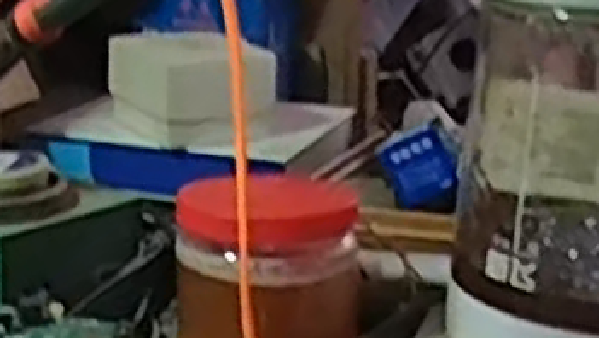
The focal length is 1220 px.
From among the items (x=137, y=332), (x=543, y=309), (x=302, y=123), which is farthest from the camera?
(x=302, y=123)

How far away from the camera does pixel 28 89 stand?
0.836 m

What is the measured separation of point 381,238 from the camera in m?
0.755

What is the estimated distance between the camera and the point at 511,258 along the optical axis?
583 mm

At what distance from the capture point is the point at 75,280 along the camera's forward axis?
72.1 cm

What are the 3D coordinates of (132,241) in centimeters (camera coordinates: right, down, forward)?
(-10.0, 4.3, 72.8)

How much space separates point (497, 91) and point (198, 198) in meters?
0.227

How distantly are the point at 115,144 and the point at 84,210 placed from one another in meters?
0.158

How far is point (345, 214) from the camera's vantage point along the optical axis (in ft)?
2.017

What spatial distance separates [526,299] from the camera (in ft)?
1.921

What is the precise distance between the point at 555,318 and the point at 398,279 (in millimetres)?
148

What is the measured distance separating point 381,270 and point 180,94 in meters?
0.197

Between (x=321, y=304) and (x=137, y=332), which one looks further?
(x=137, y=332)

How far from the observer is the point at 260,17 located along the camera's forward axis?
103.5 centimetres

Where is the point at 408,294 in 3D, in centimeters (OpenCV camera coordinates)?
(6.2, 7.1, 70.4)

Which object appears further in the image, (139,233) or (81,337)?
(139,233)

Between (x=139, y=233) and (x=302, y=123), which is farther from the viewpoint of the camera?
(x=302, y=123)

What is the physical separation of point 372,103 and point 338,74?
0.044 m

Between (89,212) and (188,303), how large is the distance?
0.107m

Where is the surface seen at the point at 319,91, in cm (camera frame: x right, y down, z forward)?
(1.9, -7.2, 113.0)

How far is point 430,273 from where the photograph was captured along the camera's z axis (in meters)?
0.700

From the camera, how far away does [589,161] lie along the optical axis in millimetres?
744

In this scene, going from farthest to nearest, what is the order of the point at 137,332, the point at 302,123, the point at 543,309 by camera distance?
the point at 302,123, the point at 137,332, the point at 543,309
